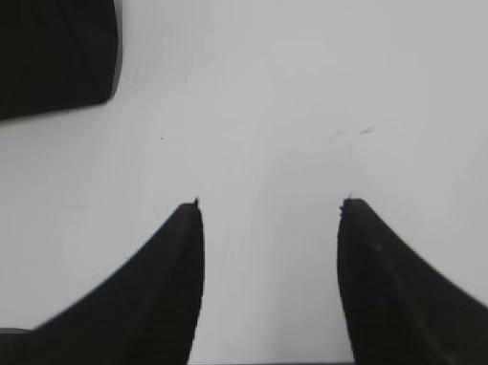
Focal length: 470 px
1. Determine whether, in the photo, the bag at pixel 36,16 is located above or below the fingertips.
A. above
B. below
A
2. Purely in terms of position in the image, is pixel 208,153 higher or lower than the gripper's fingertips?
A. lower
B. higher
B
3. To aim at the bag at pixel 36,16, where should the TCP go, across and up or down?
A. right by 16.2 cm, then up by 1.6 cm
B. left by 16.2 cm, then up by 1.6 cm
B
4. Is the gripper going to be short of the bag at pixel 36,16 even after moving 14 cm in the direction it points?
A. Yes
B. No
A
